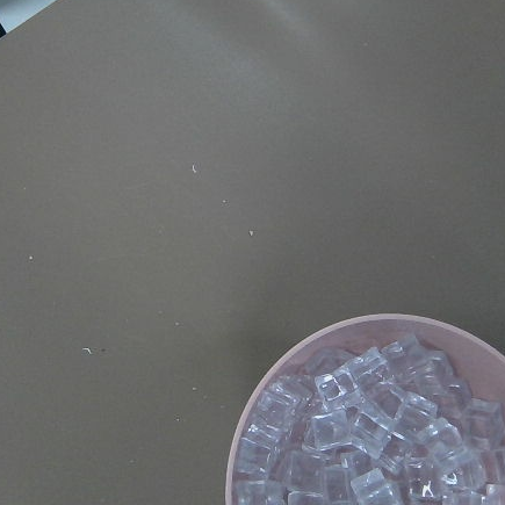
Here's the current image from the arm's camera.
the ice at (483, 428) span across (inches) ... 1
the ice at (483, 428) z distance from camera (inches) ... 14
